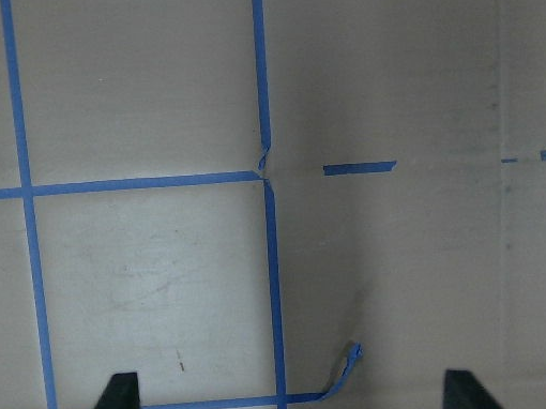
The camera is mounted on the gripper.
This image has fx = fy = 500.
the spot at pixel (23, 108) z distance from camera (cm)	47
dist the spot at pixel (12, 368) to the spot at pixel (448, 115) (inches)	20
